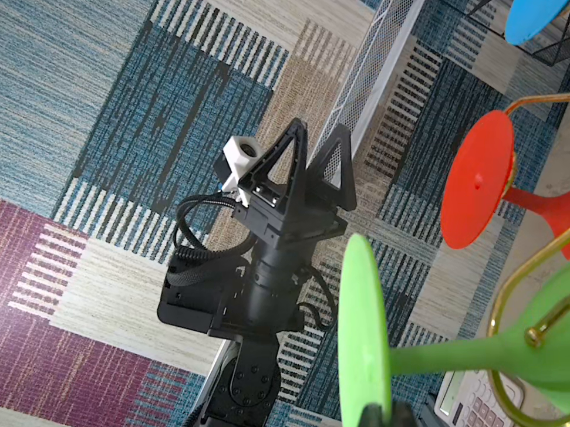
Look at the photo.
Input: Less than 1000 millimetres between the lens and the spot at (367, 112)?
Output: yes
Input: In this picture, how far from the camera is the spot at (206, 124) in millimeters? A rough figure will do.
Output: 714
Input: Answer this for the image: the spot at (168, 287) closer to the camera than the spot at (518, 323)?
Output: no
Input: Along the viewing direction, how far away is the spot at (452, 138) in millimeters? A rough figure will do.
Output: 719
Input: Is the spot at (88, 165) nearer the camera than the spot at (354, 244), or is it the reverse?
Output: spot at (354, 244)
